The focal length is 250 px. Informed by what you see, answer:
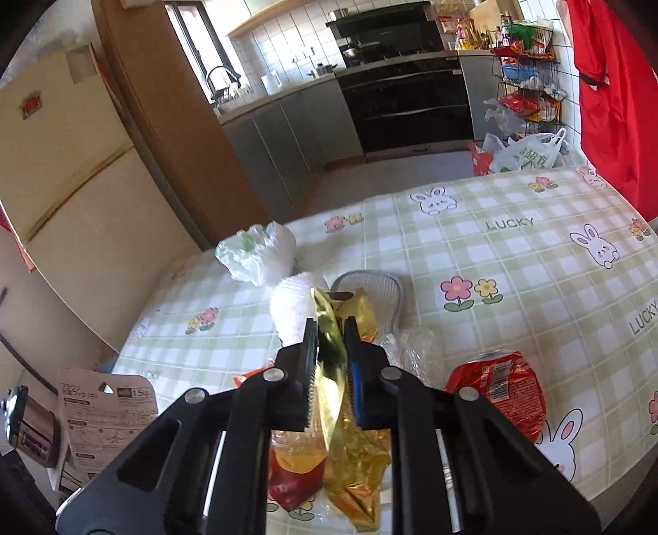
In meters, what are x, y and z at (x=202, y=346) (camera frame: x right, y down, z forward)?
(-0.214, 0.139, 0.372)

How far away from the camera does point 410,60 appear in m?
1.253

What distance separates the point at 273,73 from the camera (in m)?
1.853

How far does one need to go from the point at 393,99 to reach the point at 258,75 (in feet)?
4.851

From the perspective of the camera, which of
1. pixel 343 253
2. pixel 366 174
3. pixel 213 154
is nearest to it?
pixel 343 253

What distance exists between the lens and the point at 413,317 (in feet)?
0.941

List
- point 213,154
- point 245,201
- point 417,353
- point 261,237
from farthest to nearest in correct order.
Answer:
1. point 245,201
2. point 213,154
3. point 261,237
4. point 417,353

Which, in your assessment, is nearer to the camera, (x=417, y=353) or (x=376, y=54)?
(x=417, y=353)

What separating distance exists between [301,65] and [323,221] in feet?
7.444

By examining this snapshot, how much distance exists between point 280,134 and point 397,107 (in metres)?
0.887

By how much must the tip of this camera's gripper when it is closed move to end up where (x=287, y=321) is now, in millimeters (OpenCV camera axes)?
(-43, 21, 120)

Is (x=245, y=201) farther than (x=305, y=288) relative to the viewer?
Yes

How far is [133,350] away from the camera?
430 mm

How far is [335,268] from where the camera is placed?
15.82 inches

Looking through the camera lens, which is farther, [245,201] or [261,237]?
[245,201]

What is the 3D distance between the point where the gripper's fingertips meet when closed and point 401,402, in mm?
69

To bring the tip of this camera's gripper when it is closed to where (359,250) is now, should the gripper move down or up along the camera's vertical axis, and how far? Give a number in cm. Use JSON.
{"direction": "up", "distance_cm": 5.9}

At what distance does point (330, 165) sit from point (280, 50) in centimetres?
136.6

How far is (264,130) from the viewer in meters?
1.245

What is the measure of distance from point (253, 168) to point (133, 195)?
688 millimetres

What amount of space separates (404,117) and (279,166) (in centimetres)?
102.1

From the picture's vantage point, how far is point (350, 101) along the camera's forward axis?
160.6 centimetres

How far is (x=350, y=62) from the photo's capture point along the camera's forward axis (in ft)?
5.120

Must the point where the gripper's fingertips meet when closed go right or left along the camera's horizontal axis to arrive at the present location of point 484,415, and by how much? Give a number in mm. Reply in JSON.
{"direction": "right", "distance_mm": 44}

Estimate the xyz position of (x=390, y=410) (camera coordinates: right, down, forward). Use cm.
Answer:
(1.9, 4.5, 6.7)

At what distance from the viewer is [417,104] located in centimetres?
149.1

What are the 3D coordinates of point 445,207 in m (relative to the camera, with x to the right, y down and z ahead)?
(0.210, -0.103, 0.418)
